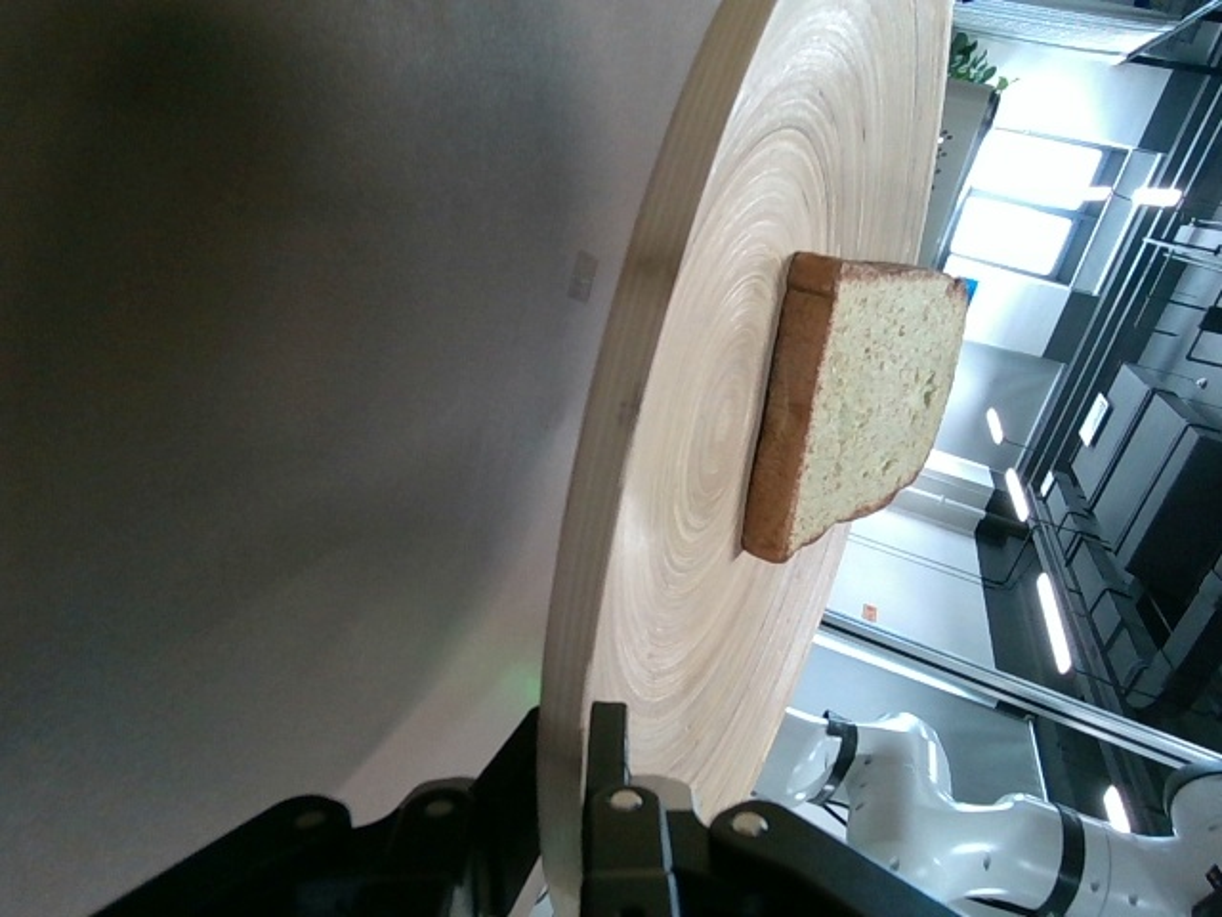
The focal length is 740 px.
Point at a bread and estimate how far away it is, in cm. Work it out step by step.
Location: (867, 333)
Endpoints: (833, 524), (882, 265)
Apparent size = √((882 − 833)² + (524 − 265)²) = 264 px
Actual size ≈ 9.3 cm
Distance = focal length × actual size ÷ apparent size = 740 × 9.3 ÷ 264 = 26.1 cm
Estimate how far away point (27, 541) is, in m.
0.142
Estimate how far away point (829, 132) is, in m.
0.211
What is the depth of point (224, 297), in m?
0.167
